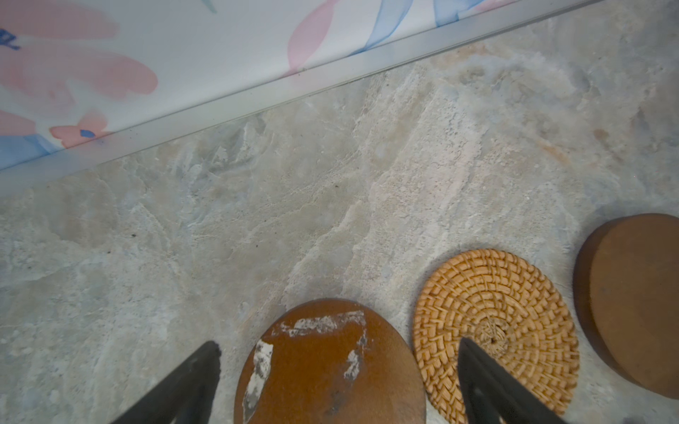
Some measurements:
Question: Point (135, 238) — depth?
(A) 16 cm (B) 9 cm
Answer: A

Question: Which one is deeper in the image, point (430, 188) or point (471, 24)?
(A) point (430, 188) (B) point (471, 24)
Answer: B

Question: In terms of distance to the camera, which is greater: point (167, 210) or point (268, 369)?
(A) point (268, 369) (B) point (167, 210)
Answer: B

